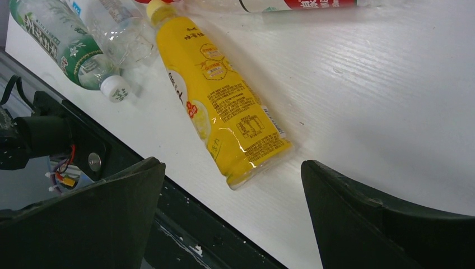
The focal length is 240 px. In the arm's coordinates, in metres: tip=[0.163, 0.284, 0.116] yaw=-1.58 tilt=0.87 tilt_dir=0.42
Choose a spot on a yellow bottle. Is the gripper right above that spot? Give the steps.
Yellow bottle: pixel (219, 100)
Going straight down, the gripper lands at: (255, 152)
Offset right in the image ≈ -0.034 m
Offset up in the image ≈ 0.040 m
Image right, in the arm's axes = (cos(yaw), sin(yaw)) = (cos(-1.58), sin(-1.58)) = (-0.009, -1.000)
Image up, in the arm's axes = (-sin(yaw), cos(yaw)) = (1.000, -0.009)
Move = offset right × image right + offset up × image up = -0.034 × (-0.009, -1.000) + 0.040 × (1.000, -0.009) = (0.040, 0.034) m
Target = tip + move = (0.163, 0.284) + (0.040, 0.034) = (0.203, 0.318) m
Length of the move = √(0.040² + 0.034²) = 0.052 m
Lined up (within 0.02 m)? 0.052 ≥ 0.02, so no
